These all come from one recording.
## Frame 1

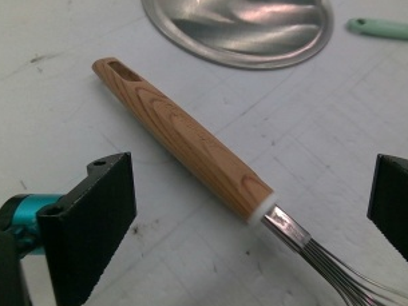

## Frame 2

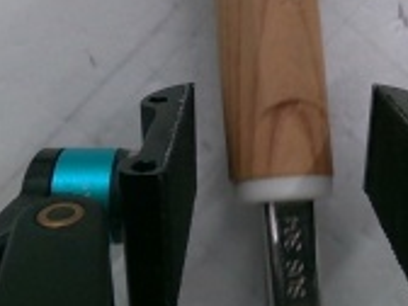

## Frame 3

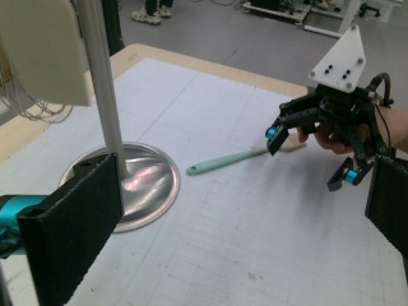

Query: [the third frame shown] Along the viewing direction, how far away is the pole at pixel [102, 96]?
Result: ~26.4 centimetres.
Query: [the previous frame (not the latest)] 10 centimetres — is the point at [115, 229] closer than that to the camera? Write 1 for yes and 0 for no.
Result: 1
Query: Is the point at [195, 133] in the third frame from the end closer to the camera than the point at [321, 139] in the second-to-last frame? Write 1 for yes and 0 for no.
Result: 0
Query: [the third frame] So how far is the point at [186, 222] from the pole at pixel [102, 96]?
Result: ~16.7 centimetres.
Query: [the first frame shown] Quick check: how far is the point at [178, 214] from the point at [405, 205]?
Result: ~9.5 centimetres.
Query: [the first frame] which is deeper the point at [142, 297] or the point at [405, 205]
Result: The point at [142, 297].
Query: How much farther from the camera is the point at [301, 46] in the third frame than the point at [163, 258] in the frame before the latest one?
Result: 236.6 centimetres.
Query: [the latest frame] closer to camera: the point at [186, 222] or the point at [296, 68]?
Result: The point at [186, 222].
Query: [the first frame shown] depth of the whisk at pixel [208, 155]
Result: ~13.5 centimetres.
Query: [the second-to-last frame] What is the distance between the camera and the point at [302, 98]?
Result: ~10.4 centimetres.
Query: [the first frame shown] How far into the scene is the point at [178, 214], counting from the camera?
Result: ~14.1 centimetres.
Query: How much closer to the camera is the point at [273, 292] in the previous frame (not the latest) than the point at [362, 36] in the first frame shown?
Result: 12.5 centimetres.
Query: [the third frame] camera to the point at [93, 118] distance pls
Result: ~44.9 centimetres.
